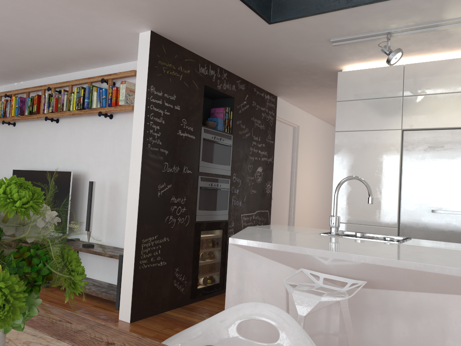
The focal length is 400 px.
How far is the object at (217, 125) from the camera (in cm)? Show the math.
Edges: (207, 120), (223, 120)
Physical span ~ 17.8 cm
Span in pixels = 223 - 207 = 16 px
Depth = focal length * physical span / span in pixels = 400 * 17.8 / 16 = 445.0 cm
